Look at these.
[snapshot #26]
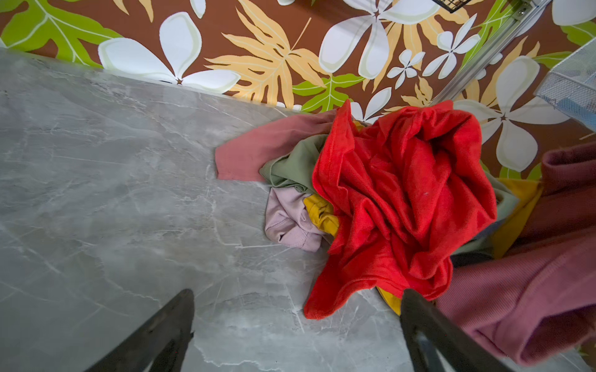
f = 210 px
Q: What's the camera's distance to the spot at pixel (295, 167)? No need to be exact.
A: 29 centimetres
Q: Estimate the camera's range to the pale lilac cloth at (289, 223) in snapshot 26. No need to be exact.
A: 29 centimetres
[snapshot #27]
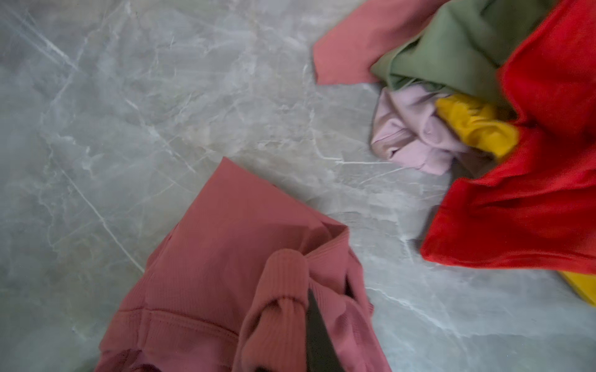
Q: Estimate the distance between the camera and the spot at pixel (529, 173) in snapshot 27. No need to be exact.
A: 15 centimetres
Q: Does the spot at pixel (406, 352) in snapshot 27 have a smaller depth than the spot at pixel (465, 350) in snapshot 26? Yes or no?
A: no
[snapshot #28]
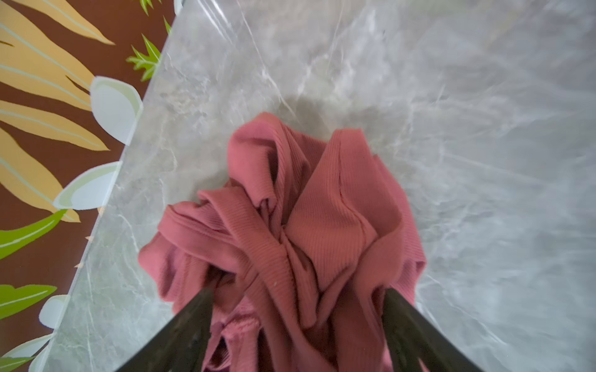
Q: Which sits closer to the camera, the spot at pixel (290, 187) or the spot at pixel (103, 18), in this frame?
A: the spot at pixel (290, 187)
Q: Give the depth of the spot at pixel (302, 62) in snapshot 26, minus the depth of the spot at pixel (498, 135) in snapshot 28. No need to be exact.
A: 31 centimetres
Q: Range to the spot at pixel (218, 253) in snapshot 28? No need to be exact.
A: 13 centimetres
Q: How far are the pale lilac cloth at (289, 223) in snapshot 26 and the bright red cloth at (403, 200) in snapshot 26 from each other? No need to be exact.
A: 15 centimetres
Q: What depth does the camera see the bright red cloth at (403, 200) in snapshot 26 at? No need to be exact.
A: 22 centimetres
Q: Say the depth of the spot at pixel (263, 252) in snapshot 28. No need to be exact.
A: 11 centimetres
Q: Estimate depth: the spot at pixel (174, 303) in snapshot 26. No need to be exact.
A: 8 centimetres
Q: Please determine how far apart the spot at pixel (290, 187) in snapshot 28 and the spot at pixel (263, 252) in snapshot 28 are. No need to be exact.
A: 4 centimetres
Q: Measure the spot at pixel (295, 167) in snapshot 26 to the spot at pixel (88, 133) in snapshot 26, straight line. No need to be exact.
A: 27 centimetres
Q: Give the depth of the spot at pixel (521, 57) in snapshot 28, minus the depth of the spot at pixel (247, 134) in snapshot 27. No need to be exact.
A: -8 centimetres
